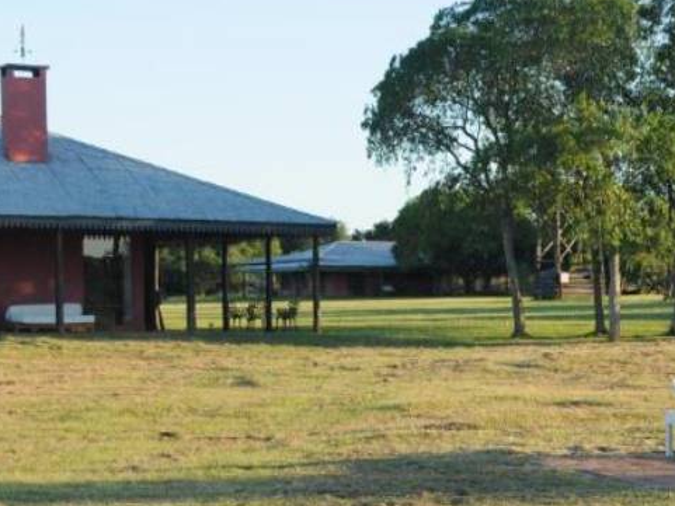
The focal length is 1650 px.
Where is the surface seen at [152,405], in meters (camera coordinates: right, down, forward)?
(-2.08, 1.73, 18.88)

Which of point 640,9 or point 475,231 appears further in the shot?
point 475,231

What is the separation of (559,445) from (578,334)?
23.1 m

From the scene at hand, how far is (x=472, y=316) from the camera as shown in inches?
1904

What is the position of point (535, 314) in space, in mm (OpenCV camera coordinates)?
(5947, 1859, 49392)

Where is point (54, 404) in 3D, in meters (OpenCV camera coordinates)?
(-3.21, 1.73, 19.20)

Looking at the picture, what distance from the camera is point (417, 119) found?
116ft

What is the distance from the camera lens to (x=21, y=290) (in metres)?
33.4

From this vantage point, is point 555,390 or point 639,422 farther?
point 555,390

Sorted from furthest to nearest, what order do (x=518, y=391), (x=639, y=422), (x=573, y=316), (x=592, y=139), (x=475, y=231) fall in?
(x=475, y=231) → (x=573, y=316) → (x=592, y=139) → (x=518, y=391) → (x=639, y=422)

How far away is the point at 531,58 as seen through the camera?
3372 centimetres

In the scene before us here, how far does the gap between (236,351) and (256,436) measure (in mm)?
13262

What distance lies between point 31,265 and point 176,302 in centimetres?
4112

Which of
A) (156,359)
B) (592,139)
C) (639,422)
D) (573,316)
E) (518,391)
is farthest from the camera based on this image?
(573,316)

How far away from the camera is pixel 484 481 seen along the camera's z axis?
38.5 feet

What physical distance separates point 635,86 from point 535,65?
2.42 metres

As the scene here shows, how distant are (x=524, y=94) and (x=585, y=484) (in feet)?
77.6

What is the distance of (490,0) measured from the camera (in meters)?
33.9

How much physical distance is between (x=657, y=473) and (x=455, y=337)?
23563mm

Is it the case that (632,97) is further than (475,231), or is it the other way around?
(475,231)

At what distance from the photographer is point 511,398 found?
19.3 meters

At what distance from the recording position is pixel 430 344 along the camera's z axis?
108ft

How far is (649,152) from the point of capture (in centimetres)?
3263
